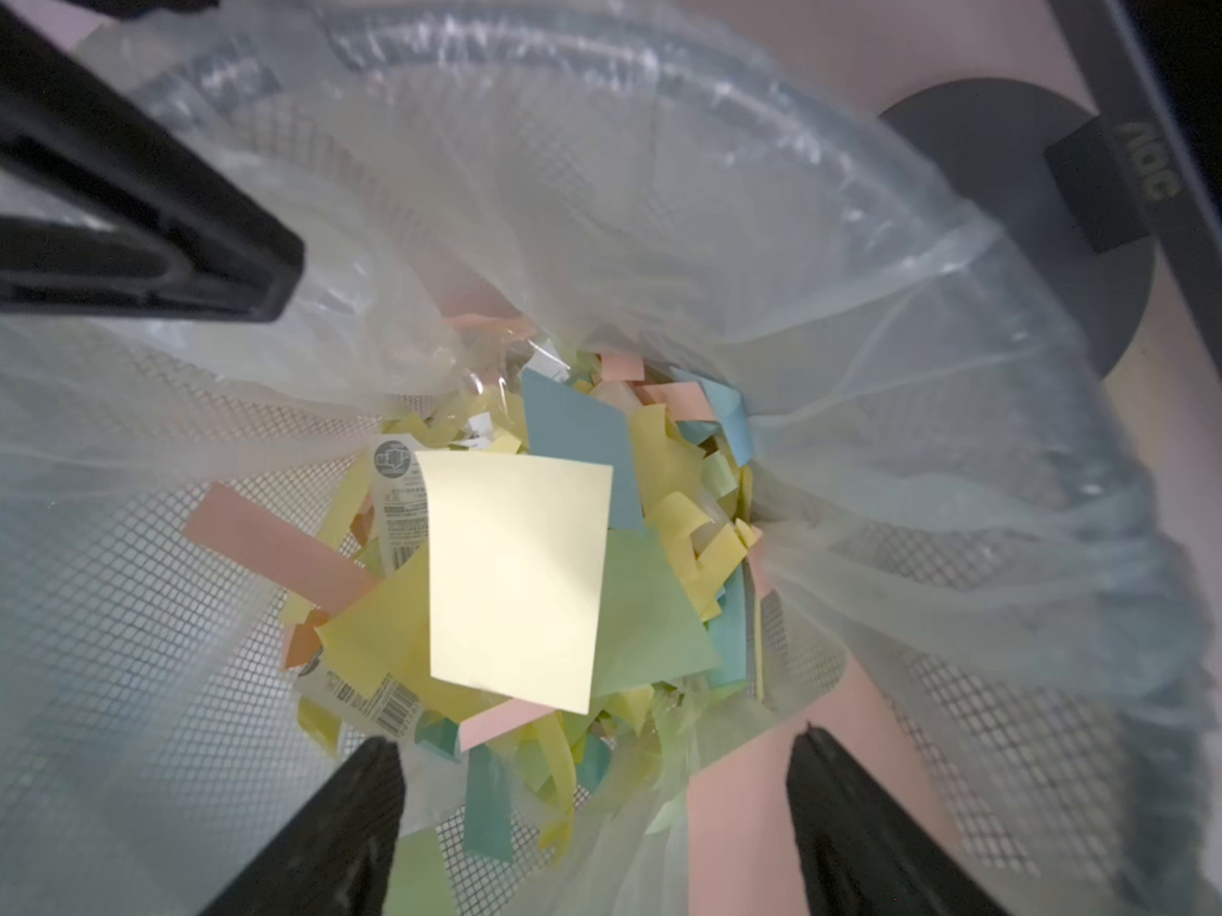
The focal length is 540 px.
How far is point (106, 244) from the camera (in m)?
0.08
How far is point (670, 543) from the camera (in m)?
0.21
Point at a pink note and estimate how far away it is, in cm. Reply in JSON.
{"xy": [230, 526], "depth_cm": 16.8}
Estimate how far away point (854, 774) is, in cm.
8.2
